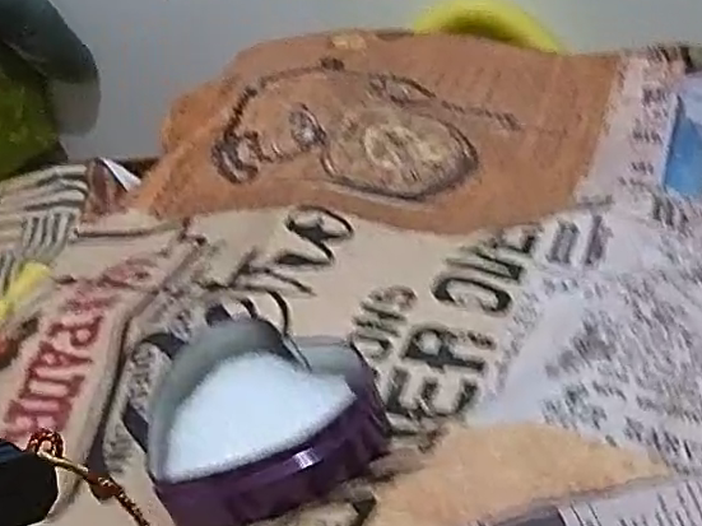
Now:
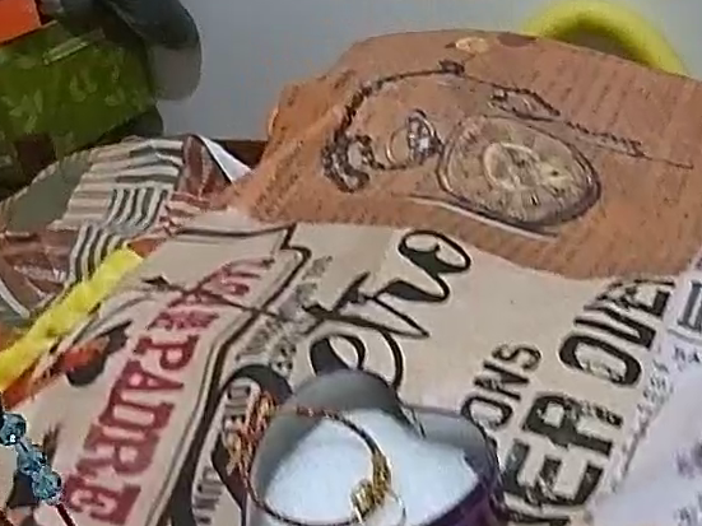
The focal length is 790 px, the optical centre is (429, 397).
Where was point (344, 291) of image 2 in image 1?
[237, 267]
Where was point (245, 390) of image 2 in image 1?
[148, 356]
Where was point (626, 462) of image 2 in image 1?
[499, 377]
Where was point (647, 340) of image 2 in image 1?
[517, 275]
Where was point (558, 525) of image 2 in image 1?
[437, 434]
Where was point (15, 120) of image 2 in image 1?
out of view
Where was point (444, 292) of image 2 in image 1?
[328, 257]
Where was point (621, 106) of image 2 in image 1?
[495, 84]
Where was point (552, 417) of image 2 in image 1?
[428, 345]
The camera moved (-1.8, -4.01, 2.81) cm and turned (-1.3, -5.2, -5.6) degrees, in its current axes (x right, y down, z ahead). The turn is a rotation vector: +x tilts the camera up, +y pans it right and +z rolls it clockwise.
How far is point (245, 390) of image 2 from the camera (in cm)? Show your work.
In image 1: (148, 356)
Lens distortion: too large to triangulate
Depth ≈ 37.8 cm
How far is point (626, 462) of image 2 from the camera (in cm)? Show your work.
In image 1: (499, 377)
Lens distortion: small
Without the rotation = (499, 377) rotated by (1.3, 5.2, 5.6) degrees = (575, 369)
Parallax in y = 369 − 462 = -93 px
Pixels from centre = 369 − 397 = -28 px
Depth = (focal length × move down − pixels from centre × move ahead) ÷ parallax = (790 × (-4.01) − (-28) × 2.81) ÷ (-93) = (-3167.9 − (-78.68)) ÷ (-93) = -3089.22 ÷ (-93) = 33.2 cm
